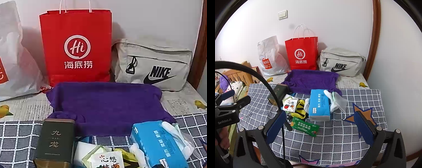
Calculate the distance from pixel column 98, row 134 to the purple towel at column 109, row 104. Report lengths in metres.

0.137

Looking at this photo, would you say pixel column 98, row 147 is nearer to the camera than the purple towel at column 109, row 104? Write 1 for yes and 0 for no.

1

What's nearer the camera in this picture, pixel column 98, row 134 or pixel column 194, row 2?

pixel column 98, row 134

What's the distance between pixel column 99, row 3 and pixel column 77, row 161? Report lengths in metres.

0.568

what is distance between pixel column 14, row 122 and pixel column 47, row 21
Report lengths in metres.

0.324

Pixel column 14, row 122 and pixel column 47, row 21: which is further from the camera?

pixel column 47, row 21

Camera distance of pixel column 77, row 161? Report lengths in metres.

0.338

